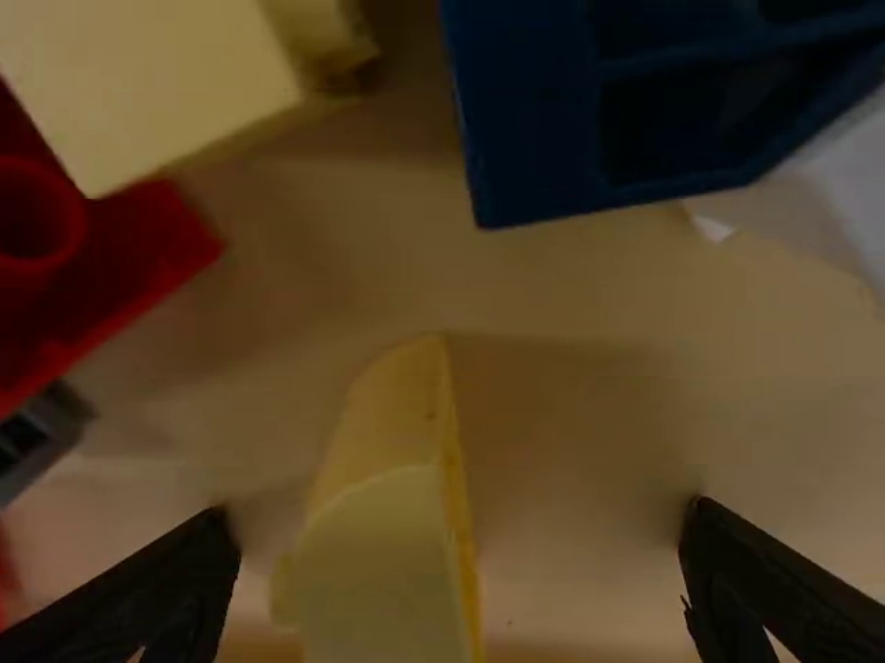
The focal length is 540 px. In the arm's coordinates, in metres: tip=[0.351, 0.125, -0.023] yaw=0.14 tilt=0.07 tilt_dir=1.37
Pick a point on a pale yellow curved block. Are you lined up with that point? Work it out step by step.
Pale yellow curved block: at (389, 554)
Spot straight below the gripper: (457, 531)
Offset right in the image ≈ -0.007 m
Offset up in the image ≈ 0.026 m (measured parallel to the ground, though from here the point appears below the landing spot)
Image right, in the arm's axes = (cos(yaw), sin(yaw)) = (cos(0.14), sin(0.14)) = (0.990, 0.140)
Image up, in the arm's axes = (-sin(yaw), cos(yaw)) = (-0.140, 0.990)
Move = offset right × image right + offset up × image up = -0.007 × (0.990, 0.140) + 0.026 × (-0.140, 0.990) = (-0.011, 0.025) m
New position = tip + move = (0.351, 0.125) + (-0.011, 0.025) = (0.340, 0.150) m
Length of the move = √((-0.011)² + 0.025²) = 0.027 m
Lined up (within 0.02 m)? 0.027 ≥ 0.02, so no
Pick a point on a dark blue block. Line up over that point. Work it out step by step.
Dark blue block: at (553, 125)
Spot straight below the gripper: (457, 531)
Offset right in the image ≈ 0.007 m
Offset up in the image ≈ 0.068 m
Image right, in the arm's axes = (cos(yaw), sin(yaw)) = (cos(0.14), sin(0.14)) = (0.990, 0.140)
Image up, in the arm's axes = (-sin(yaw), cos(yaw)) = (-0.140, 0.990)
Move = offset right × image right + offset up × image up = 0.007 × (0.990, 0.140) + 0.068 × (-0.140, 0.990) = (-0.003, 0.068) m
New position = tip + move = (0.351, 0.125) + (-0.003, 0.068) = (0.348, 0.193) m
Length of the move = √((-0.003)² + 0.068²) = 0.068 m
Lined up before moving (within 0.02 m)? 0.068 ≥ 0.02, so no
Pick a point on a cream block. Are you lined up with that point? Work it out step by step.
Cream block: at (154, 83)
Spot straight below the gripper: (457, 531)
Offset right in the image ≈ -0.021 m
Offset up in the image ≈ 0.071 m
Image right, in the arm's axes = (cos(yaw), sin(yaw)) = (cos(0.14), sin(0.14)) = (0.990, 0.140)
Image up, in the arm's axes = (-sin(yaw), cos(yaw)) = (-0.140, 0.990)
Move = offset right × image right + offset up × image up = -0.021 × (0.990, 0.140) + 0.071 × (-0.140, 0.990) = (-0.031, 0.067) m
New position = tip + move = (0.351, 0.125) + (-0.031, 0.067) = (0.320, 0.192) m
Length of the move = √((-0.031)² + 0.067²) = 0.074 m
Lined up (within 0.02 m)? 0.074 ≥ 0.02, so no
